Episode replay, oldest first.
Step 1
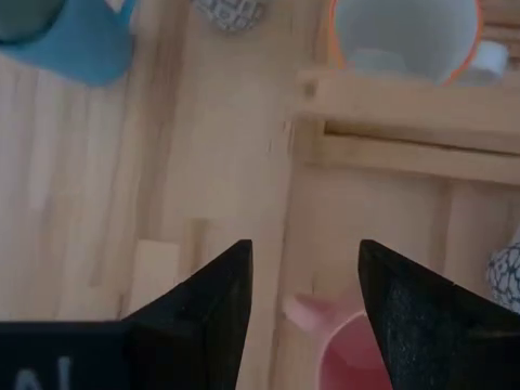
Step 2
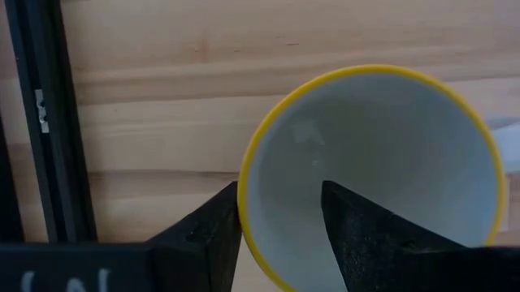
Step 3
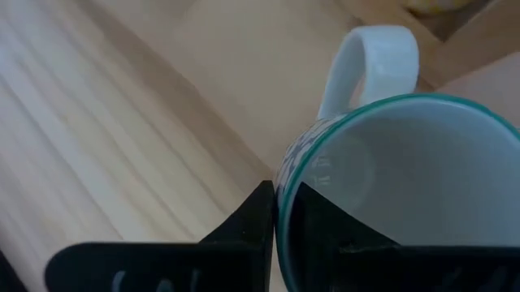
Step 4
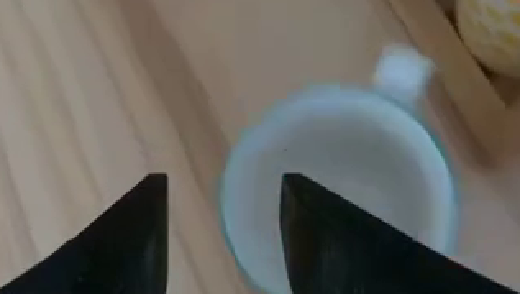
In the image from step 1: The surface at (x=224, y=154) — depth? 32.1 centimeters
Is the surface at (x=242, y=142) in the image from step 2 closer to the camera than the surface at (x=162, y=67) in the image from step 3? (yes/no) yes
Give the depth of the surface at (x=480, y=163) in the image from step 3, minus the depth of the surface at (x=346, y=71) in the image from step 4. -22.1 centimeters
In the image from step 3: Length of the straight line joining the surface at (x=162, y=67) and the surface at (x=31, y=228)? 21.9 centimeters
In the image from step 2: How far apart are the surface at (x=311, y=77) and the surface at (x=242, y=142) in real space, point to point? 6.7 centimeters
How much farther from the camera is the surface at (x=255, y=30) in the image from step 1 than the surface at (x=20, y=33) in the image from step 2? 16.1 centimeters
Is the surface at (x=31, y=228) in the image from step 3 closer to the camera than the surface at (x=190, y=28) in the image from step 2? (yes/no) no
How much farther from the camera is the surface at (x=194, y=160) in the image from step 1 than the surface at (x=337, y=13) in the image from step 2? 14.8 centimeters
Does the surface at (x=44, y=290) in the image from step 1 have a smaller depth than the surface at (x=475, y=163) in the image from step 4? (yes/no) no
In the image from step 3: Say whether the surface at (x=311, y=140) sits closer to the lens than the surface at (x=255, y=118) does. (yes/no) yes
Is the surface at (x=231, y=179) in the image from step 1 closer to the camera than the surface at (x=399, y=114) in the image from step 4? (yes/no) no
